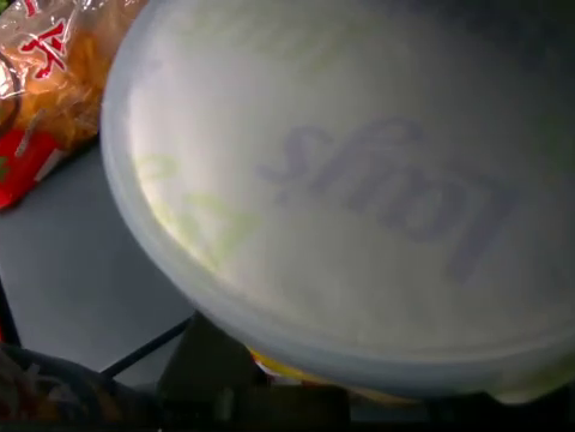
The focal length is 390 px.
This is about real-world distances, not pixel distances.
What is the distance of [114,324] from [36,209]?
122 mm

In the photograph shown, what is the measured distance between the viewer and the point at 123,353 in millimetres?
249

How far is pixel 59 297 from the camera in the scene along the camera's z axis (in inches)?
10.66

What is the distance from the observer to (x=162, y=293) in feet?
0.893

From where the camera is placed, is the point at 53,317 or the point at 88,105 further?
the point at 88,105

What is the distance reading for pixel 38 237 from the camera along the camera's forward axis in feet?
0.975

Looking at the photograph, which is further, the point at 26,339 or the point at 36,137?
the point at 36,137

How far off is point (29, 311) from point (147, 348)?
0.085m

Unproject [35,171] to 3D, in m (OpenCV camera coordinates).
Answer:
(-0.198, -0.035, 0.318)

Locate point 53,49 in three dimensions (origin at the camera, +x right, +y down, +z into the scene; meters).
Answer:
(-0.161, -0.114, 0.278)

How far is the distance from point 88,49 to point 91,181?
0.102 m

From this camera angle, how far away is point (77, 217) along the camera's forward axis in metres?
0.308

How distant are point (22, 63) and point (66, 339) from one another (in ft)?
0.637

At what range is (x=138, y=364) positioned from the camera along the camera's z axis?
0.807 ft

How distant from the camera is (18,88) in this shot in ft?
0.946

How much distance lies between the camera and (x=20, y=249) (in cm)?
29.2

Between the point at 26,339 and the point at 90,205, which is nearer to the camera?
the point at 26,339

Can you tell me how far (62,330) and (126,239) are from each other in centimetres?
7.2

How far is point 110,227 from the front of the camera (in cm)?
30.2

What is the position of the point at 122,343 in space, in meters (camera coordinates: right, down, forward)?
(-0.103, 0.081, 0.253)
